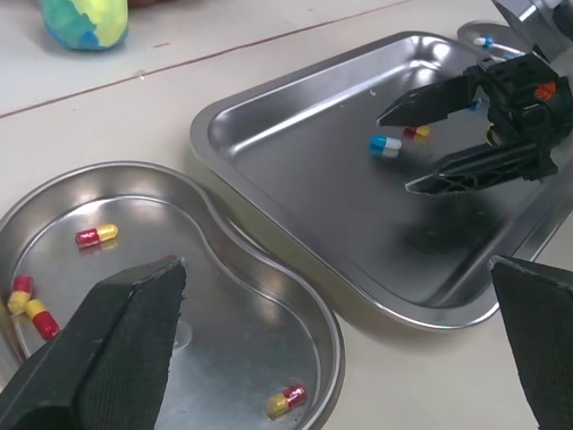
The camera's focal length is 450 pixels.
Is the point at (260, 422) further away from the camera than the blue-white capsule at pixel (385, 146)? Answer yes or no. No.
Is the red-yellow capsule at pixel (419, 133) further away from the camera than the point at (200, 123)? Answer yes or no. Yes.
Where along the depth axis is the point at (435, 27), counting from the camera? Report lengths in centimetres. Estimated at 50.0 cm.
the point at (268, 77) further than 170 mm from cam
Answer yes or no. Yes.
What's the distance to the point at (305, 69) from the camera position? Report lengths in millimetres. The depth is 352 mm.
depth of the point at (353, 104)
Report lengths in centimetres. I'd estimate 36.5 cm.
